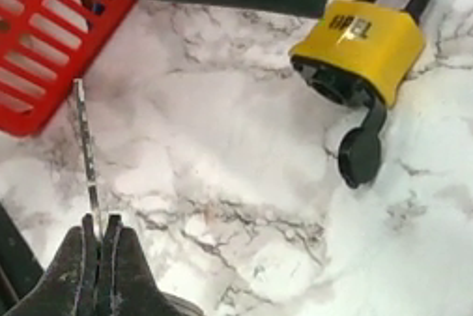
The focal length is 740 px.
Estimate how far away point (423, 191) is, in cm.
28.1
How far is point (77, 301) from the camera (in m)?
0.103
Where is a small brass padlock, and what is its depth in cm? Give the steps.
Location: (361, 51)
Opposite edges: (298, 45), (401, 83)
Apparent size = sqrt((401 - 298)^2 + (83 - 45)^2) = 110 px
Actual size: about 4.7 cm
Distance = focal length * actual size / apparent size = 740 * 4.7 / 110 = 31.6 cm
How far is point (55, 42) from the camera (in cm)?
49.6
